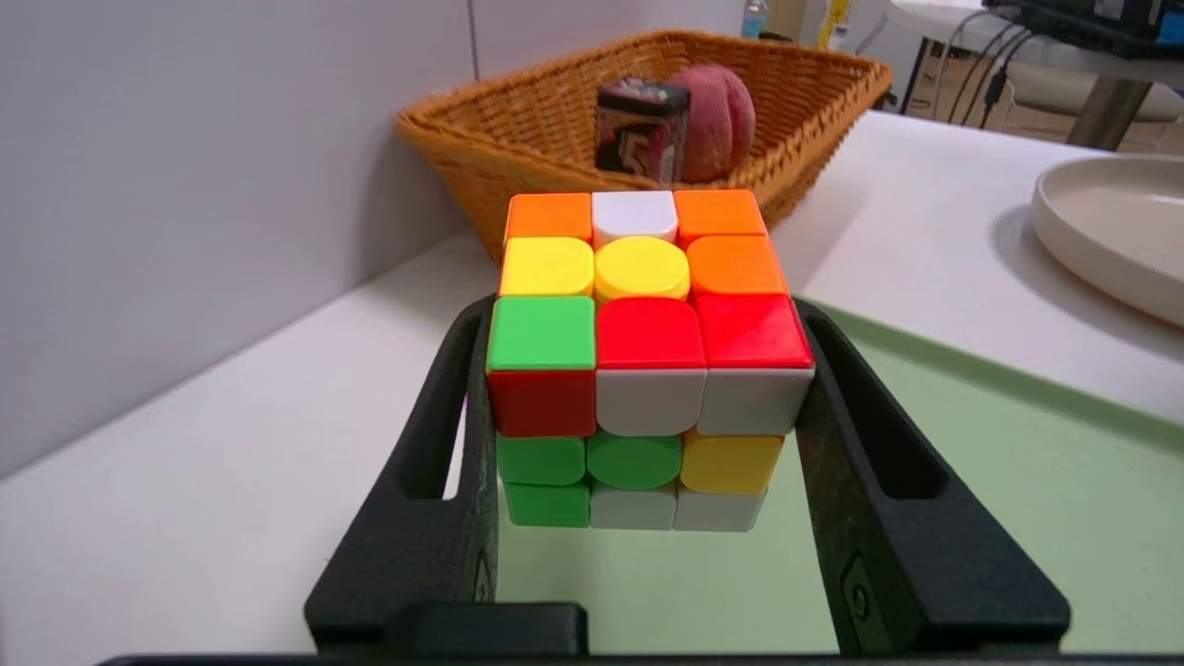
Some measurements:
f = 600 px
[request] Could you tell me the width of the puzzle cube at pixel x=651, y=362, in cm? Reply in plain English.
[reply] The span of the puzzle cube at pixel x=651, y=362 from edge to edge is 5.4 cm.
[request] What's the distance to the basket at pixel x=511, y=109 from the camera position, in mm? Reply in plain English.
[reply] Looking through the camera, the basket at pixel x=511, y=109 is about 374 mm away.
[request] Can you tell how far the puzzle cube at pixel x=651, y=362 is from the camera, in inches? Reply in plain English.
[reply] The depth of the puzzle cube at pixel x=651, y=362 is 3.9 in.
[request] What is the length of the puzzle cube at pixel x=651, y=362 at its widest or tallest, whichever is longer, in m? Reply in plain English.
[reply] A ruler laid along the puzzle cube at pixel x=651, y=362 would read about 0.076 m.
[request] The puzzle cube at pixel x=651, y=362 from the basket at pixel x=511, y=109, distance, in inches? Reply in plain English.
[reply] The direct distance between the puzzle cube at pixel x=651, y=362 and the basket at pixel x=511, y=109 works out to 12.4 in.
